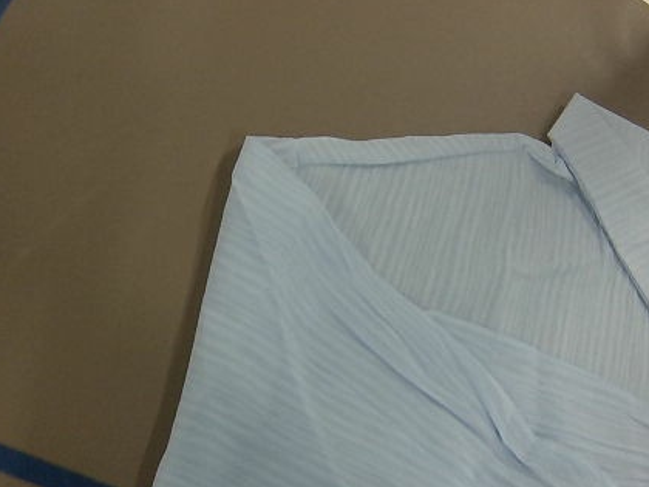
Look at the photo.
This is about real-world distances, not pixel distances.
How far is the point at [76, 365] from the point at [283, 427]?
roughly 0.094 m
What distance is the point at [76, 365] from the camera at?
Approximately 0.296 m.
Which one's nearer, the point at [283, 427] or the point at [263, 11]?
The point at [283, 427], it seems.
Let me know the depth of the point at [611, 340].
Roughly 0.396 m from the viewpoint.
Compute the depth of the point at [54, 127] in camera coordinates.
About 0.330 m from the camera.
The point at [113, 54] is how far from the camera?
Close to 0.354 m.
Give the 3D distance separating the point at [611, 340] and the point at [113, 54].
Estimated: 0.299 m.
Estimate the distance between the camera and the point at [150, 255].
That's 0.324 m.
